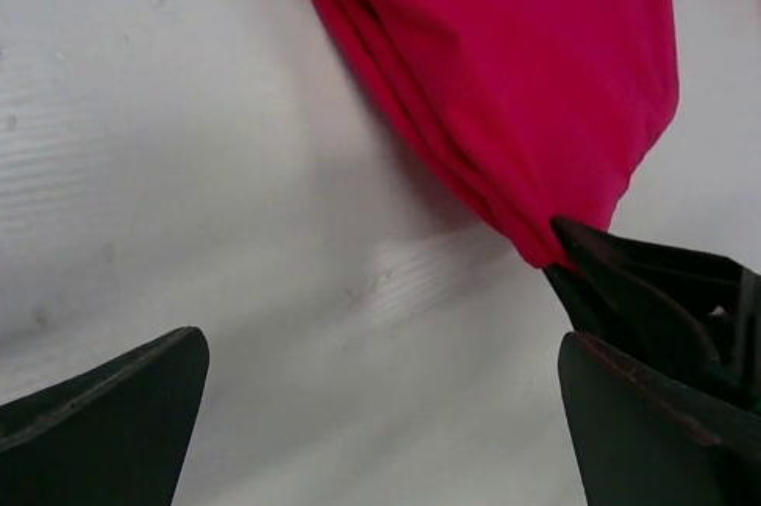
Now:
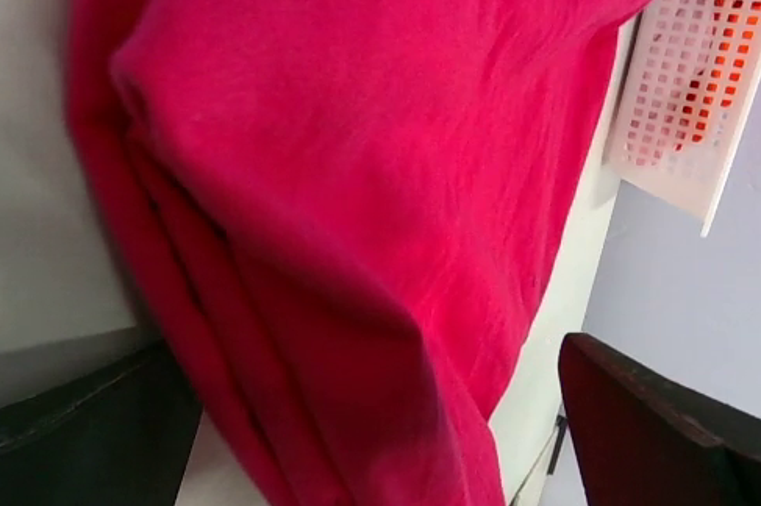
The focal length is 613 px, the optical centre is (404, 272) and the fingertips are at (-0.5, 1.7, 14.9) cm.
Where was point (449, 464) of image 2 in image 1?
[498, 113]
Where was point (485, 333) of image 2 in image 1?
[592, 95]
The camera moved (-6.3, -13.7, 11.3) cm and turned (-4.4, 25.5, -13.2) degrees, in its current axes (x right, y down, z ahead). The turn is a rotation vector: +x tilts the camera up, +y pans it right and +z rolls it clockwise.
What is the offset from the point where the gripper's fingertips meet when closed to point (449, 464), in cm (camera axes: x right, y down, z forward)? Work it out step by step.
Same point in image 1: (498, 113)
Lens distortion: small
Without the rotation = (498, 113) rotated by (4.4, -25.5, 13.2) degrees = (263, 52)
Shift in y = 52 - 464 = -412 px
Pixels from centre = 52 - 272 = -220 px
Depth = (focal length * move down - pixels from centre * move ahead) / shift = (613 * (-13.7) - (-220) * 11.3) / (-412) = (-8398.1 - (-2486)) / (-412) = -5912.1 / (-412) = 14.3 cm
Right of the camera = (x - centre x) * depth / focal length = (449 - 404) * 14.3 / 613 = 1.0 cm
Down from the camera = (y - centre y) * depth / focal length = (464 - 272) * 14.3 / 613 = 4.5 cm
From the fingertips = (right, down, depth) - fingertips = (1.0, 4.5, 14.3) - (-0.5, 1.7, 14.9) = (1.5, 2.8, -0.6) cm
Is that point where the fingertips would close? maybe
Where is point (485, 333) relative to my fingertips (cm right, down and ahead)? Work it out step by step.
Same point in image 1: (592, 95)
Lens distortion: small
Without the rotation = (592, 95) rotated by (4.4, -25.5, 13.2) degrees = (356, 68)
Shift in y = 68 - 333 = -265 px
Pixels from centre = 68 - 272 = -204 px
Depth = (focal length * move down - pixels from centre * move ahead) / shift = (613 * (-13.7) - (-204) * 11.3) / (-265) = (-8398.1 - (-2305.2)) / (-265) = -6092.9 / (-265) = 23.0 cm
Right of the camera = (x - centre x) * depth / focal length = (485 - 404) * 23.0 / 613 = 3.0 cm
Down from the camera = (y - centre y) * depth / focal length = (333 - 272) * 23.0 / 613 = 2.3 cm
From the fingertips = (right, down, depth) - fingertips = (3.0, 2.3, 23.0) - (-0.5, 1.7, 14.9) = (3.5, 0.6, 8.1) cm
Is that point where the fingertips would close? no
